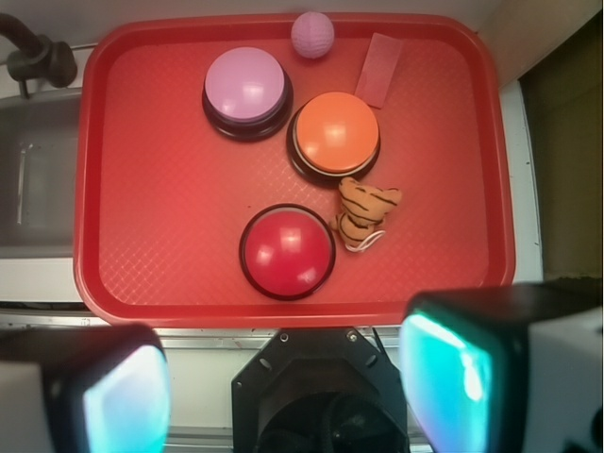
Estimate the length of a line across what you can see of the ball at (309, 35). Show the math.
True size ~ 4.2 cm
Opposite edges: (291, 35), (334, 35)
Apparent size = 334 - 291 = 43 px
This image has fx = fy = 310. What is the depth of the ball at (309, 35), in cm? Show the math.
Distance from the camera = focal length * true size / apparent size = 310 * 4.2 / 43 = 30.3 cm
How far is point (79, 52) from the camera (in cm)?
33.0
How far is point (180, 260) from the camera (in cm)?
31.0
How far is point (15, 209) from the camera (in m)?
0.323
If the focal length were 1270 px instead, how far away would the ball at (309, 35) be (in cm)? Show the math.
Distance from the camera = focal length * true size / apparent size = 1270 * 4.2 / 43 = 124.0 cm
